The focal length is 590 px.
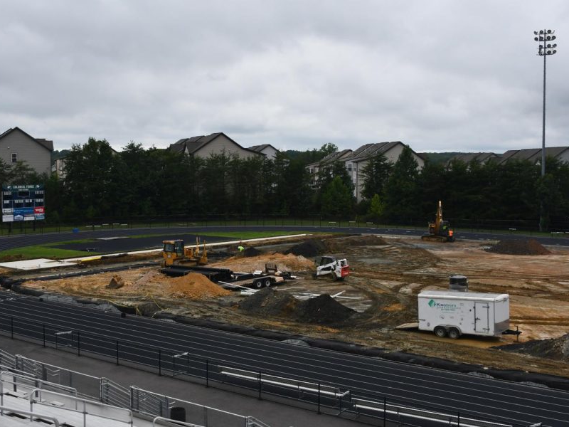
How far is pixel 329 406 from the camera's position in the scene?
20.1 m

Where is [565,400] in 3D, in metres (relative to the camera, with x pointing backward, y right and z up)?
(-20.71, 9.90, -6.59)

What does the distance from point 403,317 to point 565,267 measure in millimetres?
27385

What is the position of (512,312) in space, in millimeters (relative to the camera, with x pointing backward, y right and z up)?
(-35136, 13639, -5898)

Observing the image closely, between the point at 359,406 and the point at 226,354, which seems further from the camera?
the point at 226,354

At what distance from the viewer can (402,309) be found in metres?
36.0

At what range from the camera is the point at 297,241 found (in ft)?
251

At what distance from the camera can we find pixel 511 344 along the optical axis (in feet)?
93.2

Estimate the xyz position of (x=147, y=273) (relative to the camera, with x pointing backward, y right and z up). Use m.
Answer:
(-47.94, -11.13, -4.89)

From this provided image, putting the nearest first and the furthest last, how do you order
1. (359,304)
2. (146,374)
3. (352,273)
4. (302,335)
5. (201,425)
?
(201,425)
(146,374)
(302,335)
(359,304)
(352,273)

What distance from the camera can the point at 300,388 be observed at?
816 inches

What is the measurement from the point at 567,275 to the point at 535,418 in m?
34.0

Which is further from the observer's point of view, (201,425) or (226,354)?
(226,354)

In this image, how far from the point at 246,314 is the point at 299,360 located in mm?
9796

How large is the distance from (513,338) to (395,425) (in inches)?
527

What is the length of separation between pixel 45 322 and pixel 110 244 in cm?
3973

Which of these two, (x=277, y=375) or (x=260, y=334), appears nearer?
(x=277, y=375)

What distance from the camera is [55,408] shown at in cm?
1577

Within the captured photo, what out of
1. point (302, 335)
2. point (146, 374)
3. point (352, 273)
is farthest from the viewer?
point (352, 273)

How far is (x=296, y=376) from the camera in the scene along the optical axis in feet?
76.1

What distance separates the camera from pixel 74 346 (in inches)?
1075

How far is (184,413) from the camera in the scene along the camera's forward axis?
17064 millimetres

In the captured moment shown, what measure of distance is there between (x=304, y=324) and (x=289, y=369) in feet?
27.5
